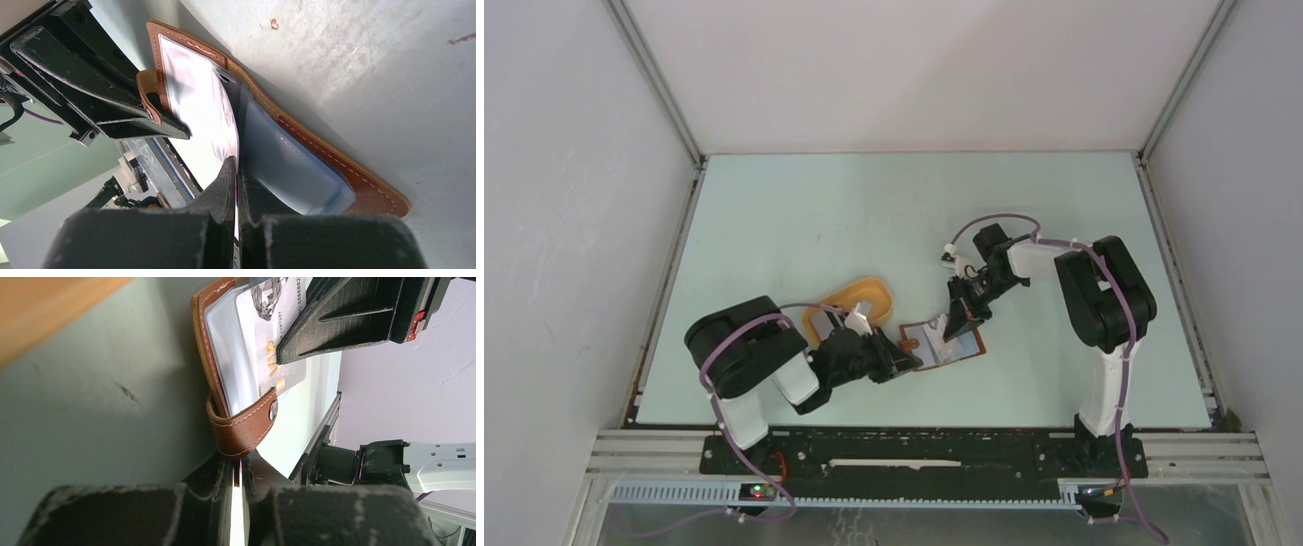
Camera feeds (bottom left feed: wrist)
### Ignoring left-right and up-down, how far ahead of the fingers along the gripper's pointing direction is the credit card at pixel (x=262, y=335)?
5.0 centimetres.

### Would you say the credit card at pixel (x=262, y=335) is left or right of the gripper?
Right.

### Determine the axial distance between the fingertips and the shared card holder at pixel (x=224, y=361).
0.8 centimetres.

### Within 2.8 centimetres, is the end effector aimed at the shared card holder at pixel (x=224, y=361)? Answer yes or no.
No.

